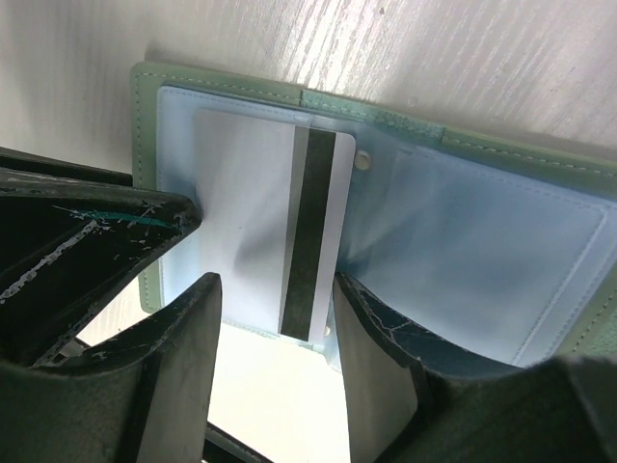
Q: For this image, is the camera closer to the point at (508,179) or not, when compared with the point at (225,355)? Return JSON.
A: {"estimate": true}
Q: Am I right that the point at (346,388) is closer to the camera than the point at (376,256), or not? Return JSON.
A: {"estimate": true}
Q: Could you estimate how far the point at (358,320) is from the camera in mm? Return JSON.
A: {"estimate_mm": 100}
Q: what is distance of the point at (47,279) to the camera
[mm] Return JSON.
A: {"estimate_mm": 115}
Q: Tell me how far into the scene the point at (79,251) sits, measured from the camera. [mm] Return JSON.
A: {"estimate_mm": 120}
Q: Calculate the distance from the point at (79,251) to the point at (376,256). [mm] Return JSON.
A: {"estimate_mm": 93}
